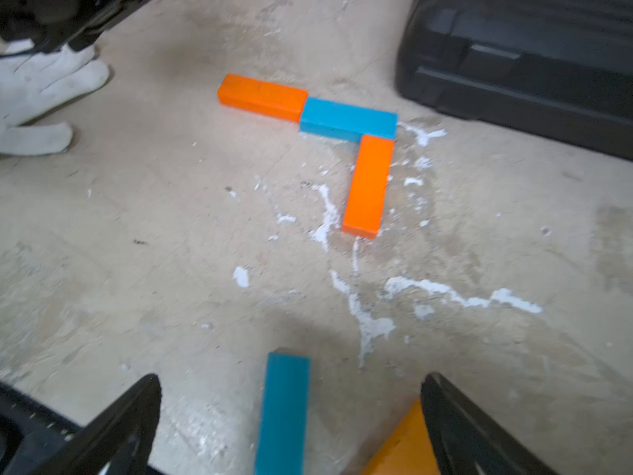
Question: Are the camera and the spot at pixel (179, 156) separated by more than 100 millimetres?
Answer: yes

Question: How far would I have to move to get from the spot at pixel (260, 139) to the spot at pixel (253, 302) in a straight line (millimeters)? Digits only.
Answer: 149

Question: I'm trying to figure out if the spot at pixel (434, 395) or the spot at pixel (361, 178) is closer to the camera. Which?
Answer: spot at pixel (434, 395)

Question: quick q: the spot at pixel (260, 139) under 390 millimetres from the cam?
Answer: yes

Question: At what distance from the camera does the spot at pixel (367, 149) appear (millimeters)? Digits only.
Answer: 246

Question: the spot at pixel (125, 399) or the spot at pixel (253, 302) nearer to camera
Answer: spot at pixel (125, 399)

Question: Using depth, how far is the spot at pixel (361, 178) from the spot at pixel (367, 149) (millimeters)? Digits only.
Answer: 30

